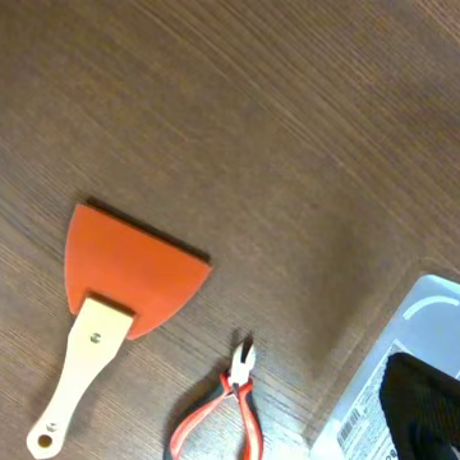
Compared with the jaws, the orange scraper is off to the left.
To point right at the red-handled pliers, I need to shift 32 millimeters right and 151 millimeters down.
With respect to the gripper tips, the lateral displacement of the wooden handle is 58 millimeters left.
